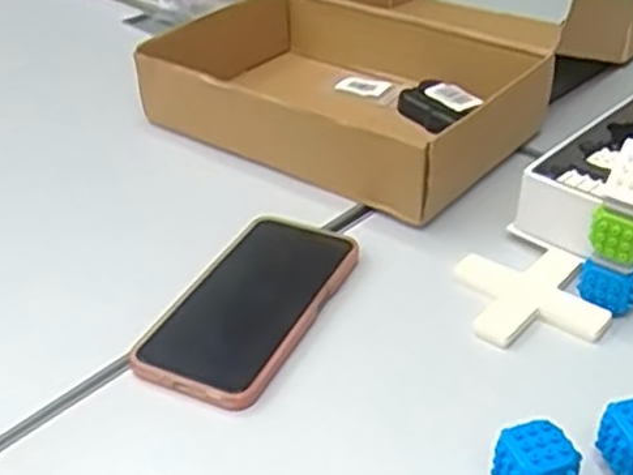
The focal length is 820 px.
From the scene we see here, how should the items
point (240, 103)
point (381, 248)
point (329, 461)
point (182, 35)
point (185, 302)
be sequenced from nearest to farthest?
1. point (329, 461)
2. point (185, 302)
3. point (381, 248)
4. point (240, 103)
5. point (182, 35)

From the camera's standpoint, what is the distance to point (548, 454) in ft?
1.29

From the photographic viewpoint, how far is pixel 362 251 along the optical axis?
1.899ft

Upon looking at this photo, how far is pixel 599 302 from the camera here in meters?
0.52

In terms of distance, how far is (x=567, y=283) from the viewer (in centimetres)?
54.4

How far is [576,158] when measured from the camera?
0.60 meters

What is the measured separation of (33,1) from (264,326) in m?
0.69

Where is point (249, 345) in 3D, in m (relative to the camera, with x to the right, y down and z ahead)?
(-0.039, 0.063, 0.485)

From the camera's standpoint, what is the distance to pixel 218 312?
508 millimetres

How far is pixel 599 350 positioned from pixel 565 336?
0.02 m

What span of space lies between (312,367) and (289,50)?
17.99 inches

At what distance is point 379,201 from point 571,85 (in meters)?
0.28

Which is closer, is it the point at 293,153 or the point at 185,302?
the point at 185,302

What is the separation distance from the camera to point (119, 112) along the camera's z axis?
3.874ft

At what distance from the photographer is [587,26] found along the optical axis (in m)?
0.72

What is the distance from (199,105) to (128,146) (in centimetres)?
56.2

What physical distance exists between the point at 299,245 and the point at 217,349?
12.5cm

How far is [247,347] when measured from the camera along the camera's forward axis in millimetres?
483

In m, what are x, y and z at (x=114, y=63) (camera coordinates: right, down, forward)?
(-0.275, -0.237, 1.124)

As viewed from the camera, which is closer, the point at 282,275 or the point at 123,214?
the point at 282,275

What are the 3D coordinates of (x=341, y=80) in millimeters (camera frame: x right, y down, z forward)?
(24, -152, 795)

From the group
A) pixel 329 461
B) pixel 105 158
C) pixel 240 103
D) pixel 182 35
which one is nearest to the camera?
pixel 329 461

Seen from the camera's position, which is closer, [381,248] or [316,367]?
[316,367]
